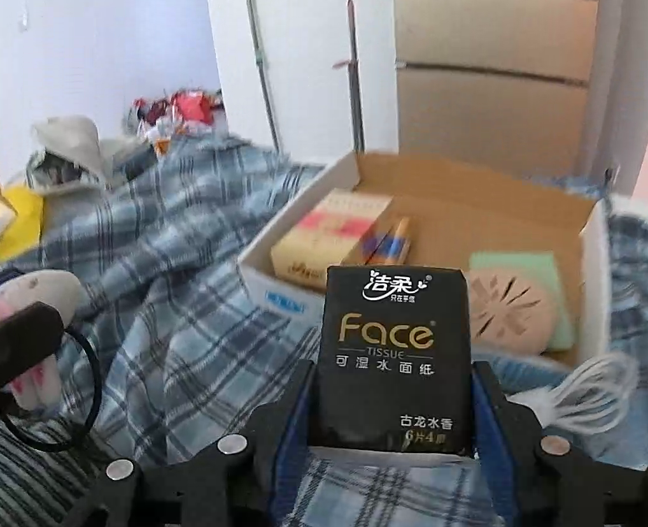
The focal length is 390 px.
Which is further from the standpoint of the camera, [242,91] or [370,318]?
[242,91]

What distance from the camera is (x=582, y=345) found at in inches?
8.27

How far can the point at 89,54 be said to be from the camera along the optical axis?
6.985 ft

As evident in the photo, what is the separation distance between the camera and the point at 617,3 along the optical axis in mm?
897

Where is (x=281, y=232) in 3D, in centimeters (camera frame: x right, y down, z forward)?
(-3.4, -2.4, 30.5)

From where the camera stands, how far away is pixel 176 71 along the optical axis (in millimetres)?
2916

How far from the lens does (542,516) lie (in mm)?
56

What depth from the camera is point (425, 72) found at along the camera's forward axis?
92.5cm

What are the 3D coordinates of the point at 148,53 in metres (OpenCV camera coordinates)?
(-1.482, -1.661, 2.606)

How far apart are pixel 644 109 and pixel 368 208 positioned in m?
1.178

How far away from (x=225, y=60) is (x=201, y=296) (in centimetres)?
167.8

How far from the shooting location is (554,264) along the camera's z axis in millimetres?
269

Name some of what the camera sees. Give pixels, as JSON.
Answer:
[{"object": "green sponge", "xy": [517, 264]}]

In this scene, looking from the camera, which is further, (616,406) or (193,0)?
(193,0)

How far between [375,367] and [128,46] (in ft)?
10.729

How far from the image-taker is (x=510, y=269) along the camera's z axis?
25.0 centimetres

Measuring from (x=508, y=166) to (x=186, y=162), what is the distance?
912mm

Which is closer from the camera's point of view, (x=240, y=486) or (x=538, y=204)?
(x=240, y=486)
